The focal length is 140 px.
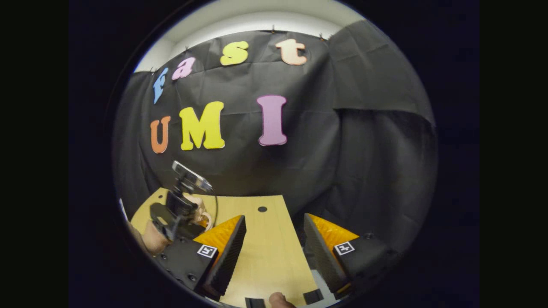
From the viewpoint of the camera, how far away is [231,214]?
2.185ft

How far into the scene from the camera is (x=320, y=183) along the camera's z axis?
0.862 m

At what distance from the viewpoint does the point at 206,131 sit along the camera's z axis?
2.328ft

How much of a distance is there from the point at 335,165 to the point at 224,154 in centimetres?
70.8

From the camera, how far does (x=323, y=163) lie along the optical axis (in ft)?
2.690

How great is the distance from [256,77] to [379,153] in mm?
818

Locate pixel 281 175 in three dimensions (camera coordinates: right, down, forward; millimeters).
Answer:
(37, 127, 822)

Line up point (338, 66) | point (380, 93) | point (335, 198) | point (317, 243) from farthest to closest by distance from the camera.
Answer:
point (335, 198) > point (338, 66) > point (380, 93) > point (317, 243)

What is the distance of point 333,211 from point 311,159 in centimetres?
49.0

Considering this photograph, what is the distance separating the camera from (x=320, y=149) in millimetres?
802

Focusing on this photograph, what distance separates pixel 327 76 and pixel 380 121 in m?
0.488

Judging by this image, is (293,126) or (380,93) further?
(293,126)

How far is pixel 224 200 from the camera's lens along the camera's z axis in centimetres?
79.0

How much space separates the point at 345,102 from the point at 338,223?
0.926 metres

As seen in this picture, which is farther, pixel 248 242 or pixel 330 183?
pixel 330 183

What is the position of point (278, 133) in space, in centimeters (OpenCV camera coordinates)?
(1.6, -14.2, 72.0)

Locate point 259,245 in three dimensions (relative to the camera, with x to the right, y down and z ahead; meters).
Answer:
(-0.066, 0.429, 0.456)

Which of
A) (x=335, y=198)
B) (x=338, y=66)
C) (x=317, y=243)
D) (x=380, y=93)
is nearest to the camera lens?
(x=317, y=243)

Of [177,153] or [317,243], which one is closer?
[317,243]

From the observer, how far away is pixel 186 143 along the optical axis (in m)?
0.720

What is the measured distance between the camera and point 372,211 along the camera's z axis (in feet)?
1.779

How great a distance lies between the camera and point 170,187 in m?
0.818

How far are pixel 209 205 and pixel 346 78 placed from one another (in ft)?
3.995
